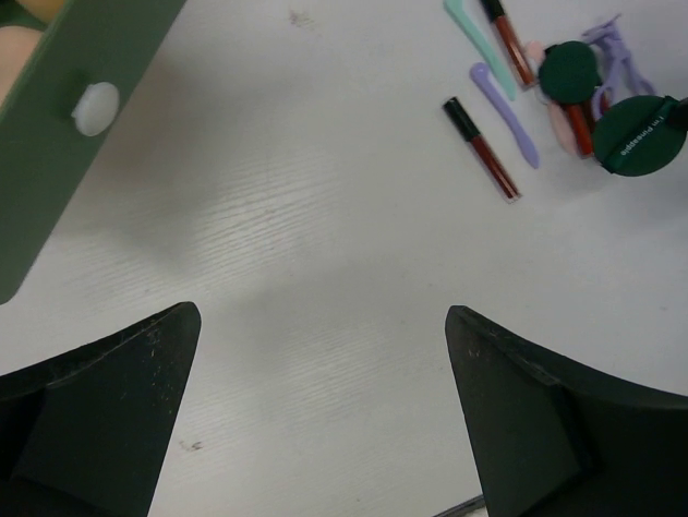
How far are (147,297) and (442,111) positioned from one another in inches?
11.20

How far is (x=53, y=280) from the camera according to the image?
0.317m

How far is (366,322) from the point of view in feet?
1.164

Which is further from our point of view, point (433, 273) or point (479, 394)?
point (433, 273)

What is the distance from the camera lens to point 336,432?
0.351 metres

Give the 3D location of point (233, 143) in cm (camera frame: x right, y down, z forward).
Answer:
(-8.7, -9.1, 33.7)

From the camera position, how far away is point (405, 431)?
0.360 meters

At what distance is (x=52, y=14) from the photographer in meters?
0.172

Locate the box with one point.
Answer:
(59, 137)

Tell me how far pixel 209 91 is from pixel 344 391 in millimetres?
264

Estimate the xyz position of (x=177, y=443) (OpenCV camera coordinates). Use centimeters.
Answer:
(-13.2, 14.7, 33.2)

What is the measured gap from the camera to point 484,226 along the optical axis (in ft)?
1.214

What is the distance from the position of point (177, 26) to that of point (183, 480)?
0.358m

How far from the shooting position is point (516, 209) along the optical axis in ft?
1.229

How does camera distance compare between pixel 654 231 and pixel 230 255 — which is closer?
pixel 230 255

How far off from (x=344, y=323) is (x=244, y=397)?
0.100 m

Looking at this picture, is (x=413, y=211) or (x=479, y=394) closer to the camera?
(x=479, y=394)

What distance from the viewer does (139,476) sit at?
0.105 m

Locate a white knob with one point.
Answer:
(97, 107)
